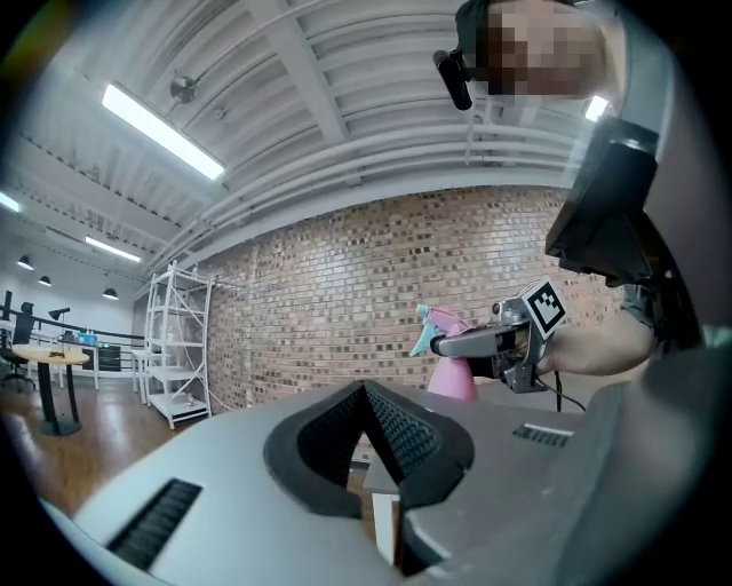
Guess how far pixel (x=286, y=332) is from the lens. No need to be exact.
Answer:
Its depth is about 1.5 meters.
Quick one: the bottle at (x=454, y=374) or pixel (x=464, y=185), which is farther out from the camera?
Answer:
Pixel (x=464, y=185) is farther.
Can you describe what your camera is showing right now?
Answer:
A fisheye view of a large room with a brick wall, a white metal shelf and a round table on the left, and on the right a person, face pixelated, with a gripper device with a black-and-white marker on it at a pink spray bottle.
How far does pixel (x=472, y=202) lie from the point of view of this shot? No need to be exact.
Answer:
I'd estimate 1.3 meters.
Find which of pixel (x=407, y=319) and pixel (x=223, y=202) lies farther from the camera.
Answer:
Pixel (x=223, y=202), I'd say.
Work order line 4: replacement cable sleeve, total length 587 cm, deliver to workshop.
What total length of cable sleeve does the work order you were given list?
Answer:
The work order lists a total length of 587 cm.
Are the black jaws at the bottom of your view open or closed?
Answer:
They look partly open, with their tips together at the far end.
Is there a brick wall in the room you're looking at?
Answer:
Yes, there is.
